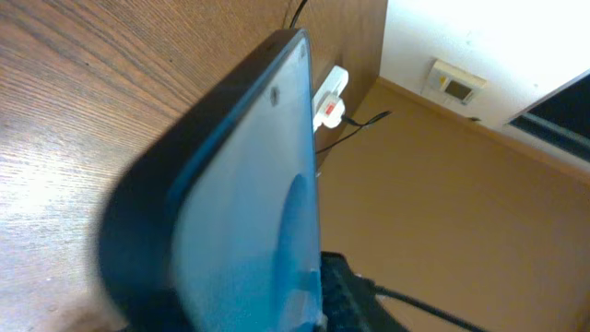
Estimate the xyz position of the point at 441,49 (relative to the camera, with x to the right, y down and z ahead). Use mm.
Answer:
(322, -260, 659)

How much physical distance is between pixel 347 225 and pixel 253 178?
33.84 inches

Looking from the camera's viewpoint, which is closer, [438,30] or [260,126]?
[260,126]

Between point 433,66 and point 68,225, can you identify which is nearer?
point 68,225

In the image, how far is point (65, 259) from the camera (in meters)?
0.261

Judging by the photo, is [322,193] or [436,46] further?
[322,193]

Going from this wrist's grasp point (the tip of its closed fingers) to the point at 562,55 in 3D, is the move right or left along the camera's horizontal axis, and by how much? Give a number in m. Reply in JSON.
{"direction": "right", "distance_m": 0.440}

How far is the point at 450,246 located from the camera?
2.709 ft

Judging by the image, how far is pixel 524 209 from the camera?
0.807 m

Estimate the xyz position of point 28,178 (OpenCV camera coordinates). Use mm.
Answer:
(-177, 8, 195)

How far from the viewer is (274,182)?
0.083 m

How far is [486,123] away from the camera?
0.836 meters

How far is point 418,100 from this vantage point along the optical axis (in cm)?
92.8

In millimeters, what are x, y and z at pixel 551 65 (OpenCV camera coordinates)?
(446, -177, 516)

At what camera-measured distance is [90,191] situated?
0.244 meters

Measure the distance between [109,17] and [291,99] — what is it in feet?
0.542

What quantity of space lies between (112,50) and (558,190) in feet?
3.391

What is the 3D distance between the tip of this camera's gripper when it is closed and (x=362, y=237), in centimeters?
82.5

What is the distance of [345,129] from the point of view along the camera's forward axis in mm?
970

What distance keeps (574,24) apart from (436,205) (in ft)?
1.738

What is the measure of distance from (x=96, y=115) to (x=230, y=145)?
0.204m

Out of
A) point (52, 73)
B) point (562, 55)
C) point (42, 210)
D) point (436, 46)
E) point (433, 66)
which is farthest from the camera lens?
point (433, 66)

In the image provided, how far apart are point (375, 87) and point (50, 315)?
934 mm

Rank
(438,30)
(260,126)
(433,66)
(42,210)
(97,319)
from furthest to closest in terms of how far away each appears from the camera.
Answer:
(433,66) → (438,30) → (97,319) → (42,210) → (260,126)

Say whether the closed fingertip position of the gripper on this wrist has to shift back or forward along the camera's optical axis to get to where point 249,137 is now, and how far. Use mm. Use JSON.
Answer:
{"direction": "back", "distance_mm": 30}

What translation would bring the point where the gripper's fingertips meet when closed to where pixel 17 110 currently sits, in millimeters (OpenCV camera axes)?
(-158, -66, 74)

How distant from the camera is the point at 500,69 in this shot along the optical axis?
1.981 feet
